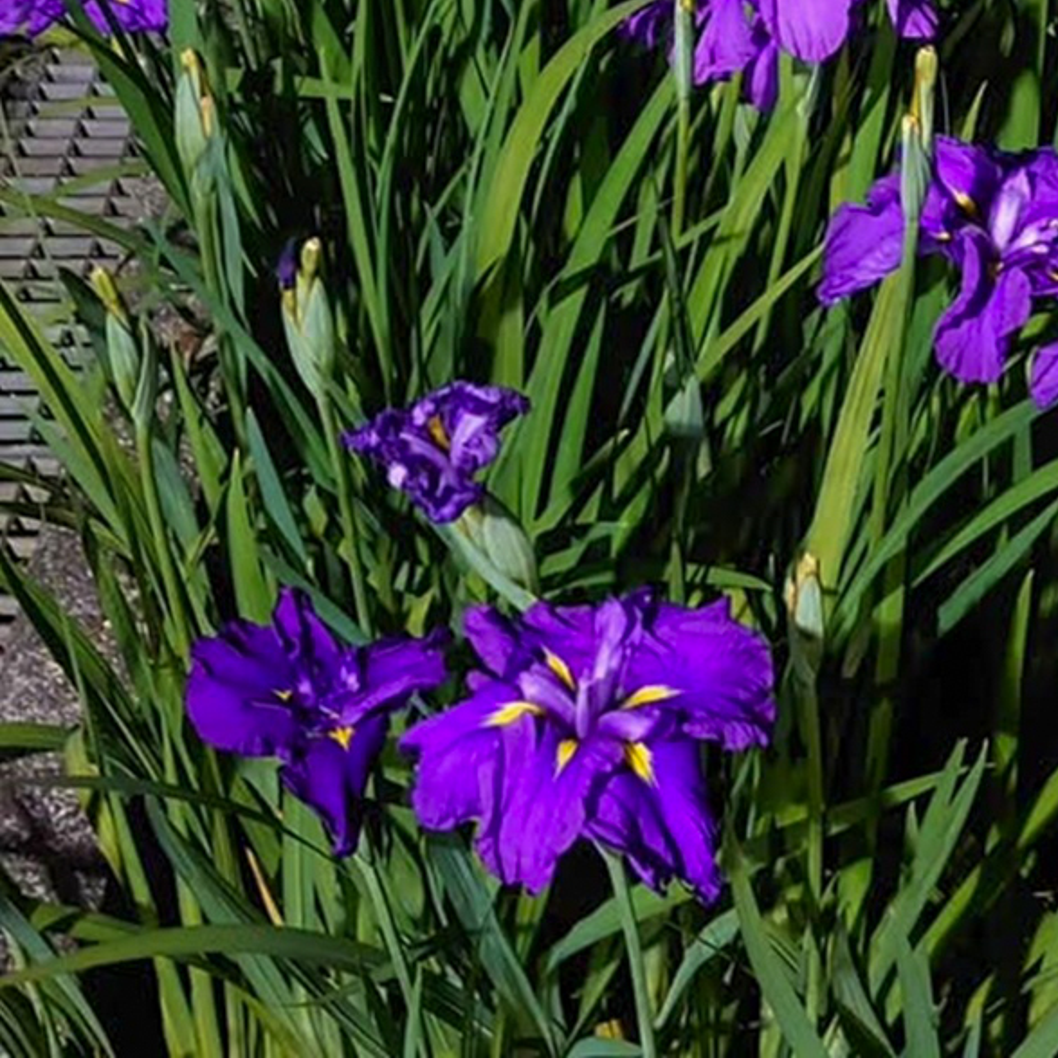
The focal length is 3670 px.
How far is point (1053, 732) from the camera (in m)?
2.188
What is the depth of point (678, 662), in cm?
161.0
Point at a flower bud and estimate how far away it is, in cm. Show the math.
Location: (918, 134)
Opposite edges: (909, 224), (927, 45)
Apparent size = sqrt((927 - 909)^2 + (224 - 45)^2) = 180 px
Real size ≈ 8.5 cm
Depth = focal length * real size / apparent size = 3670 * 8.5 / 180 = 173.3 cm
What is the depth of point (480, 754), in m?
1.587
